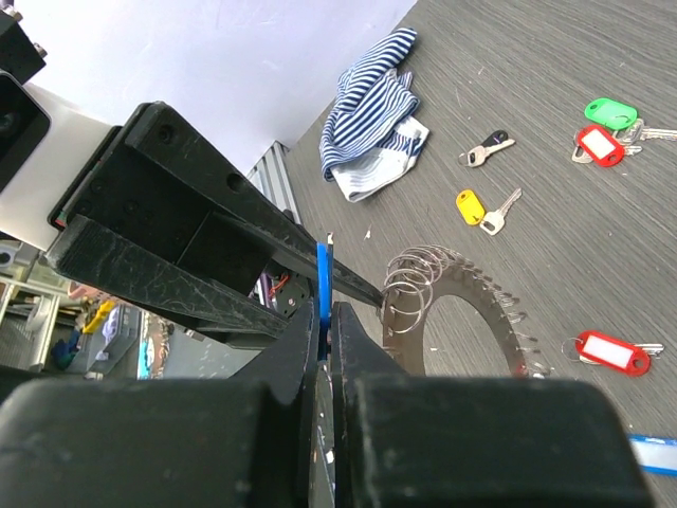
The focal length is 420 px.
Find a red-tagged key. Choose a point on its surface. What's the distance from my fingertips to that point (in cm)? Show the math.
Where the fingertips would meet: pixel (326, 308), depth: about 14.9 cm
Red-tagged key: pixel (596, 346), depth: about 31.4 cm
Forward = object depth - fingertip depth = 31.4 - 14.9 = 16.5 cm
Right of the fingertips: about 20.3 cm
Down from the fingertips: about 4.9 cm
Straight-line distance = sqrt(forward^2 + right^2 + down^2) = sqrt(16.5^2 + 20.3^2 + 4.9^2) = 26.6 cm
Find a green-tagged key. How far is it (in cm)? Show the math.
Pixel: (609, 113)
Edges: (606, 126), (615, 101)
Apparent span = sqrt((615 - 606)^2 + (126 - 101)^2) = 27 px
True span: about 2.5 cm
Distance from the camera = focal length * true span / apparent span = 420 * 2.5 / 27 = 38.9 cm
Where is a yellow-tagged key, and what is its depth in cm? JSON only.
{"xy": [471, 209], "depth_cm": 44.3}
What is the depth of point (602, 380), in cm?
30.8
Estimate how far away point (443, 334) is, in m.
0.419
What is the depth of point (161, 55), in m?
0.689
